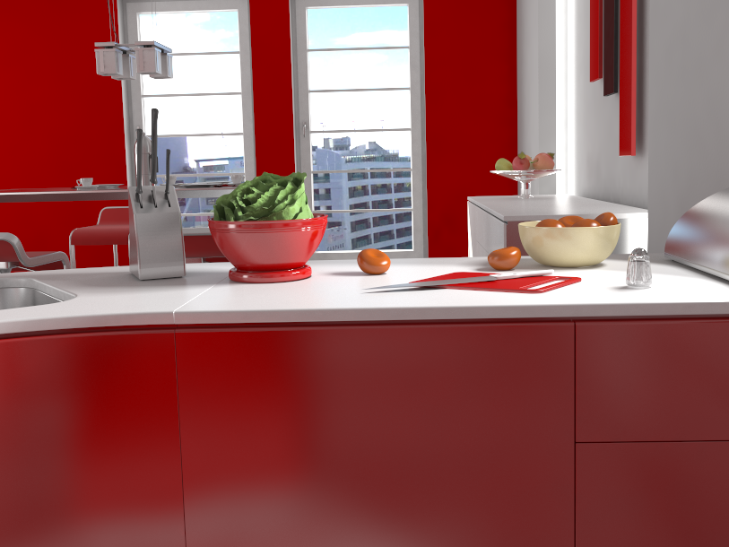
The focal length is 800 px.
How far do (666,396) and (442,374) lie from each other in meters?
0.34

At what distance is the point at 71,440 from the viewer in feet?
4.00

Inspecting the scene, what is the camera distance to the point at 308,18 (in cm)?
601

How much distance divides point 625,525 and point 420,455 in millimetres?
330

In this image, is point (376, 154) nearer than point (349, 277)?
No

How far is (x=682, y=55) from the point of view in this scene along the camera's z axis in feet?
7.78

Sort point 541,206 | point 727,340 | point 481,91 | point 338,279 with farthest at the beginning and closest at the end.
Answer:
1. point 481,91
2. point 541,206
3. point 338,279
4. point 727,340

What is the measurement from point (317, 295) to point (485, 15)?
501 cm

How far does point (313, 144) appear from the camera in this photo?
6145 mm

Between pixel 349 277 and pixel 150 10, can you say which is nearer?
pixel 349 277

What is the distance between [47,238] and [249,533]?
552 cm

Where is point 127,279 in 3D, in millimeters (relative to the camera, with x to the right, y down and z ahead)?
(-465, 11, 1572)

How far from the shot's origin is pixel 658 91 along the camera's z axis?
2610mm

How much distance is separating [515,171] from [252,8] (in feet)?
8.95

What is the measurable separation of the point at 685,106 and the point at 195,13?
4.58 metres

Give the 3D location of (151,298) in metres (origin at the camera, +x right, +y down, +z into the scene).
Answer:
(-0.36, 0.04, 1.33)

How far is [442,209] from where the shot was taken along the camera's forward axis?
6.04 meters

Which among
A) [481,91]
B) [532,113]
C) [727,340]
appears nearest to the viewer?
[727,340]

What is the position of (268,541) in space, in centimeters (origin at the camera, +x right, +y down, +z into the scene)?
(-15, 41, 125)

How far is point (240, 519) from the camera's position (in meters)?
1.25

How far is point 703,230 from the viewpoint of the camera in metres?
1.47

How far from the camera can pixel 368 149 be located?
241 inches

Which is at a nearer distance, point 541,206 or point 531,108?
point 541,206
